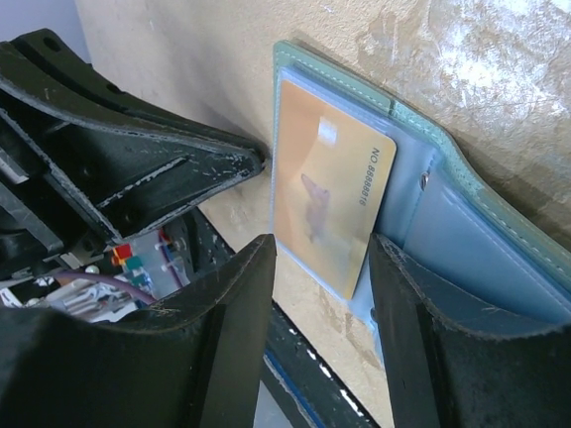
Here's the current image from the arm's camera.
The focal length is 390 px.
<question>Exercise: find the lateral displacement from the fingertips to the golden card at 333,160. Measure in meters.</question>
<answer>Roughly 0.004 m to the right for the golden card at 333,160.</answer>
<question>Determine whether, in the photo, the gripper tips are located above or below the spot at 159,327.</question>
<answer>The gripper tips appear above the spot at 159,327 in the photo.</answer>
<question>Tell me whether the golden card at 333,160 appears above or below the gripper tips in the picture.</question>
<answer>In the picture, the golden card at 333,160 is above the gripper tips.</answer>
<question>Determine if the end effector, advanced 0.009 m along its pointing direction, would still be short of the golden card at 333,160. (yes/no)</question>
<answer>Yes</answer>
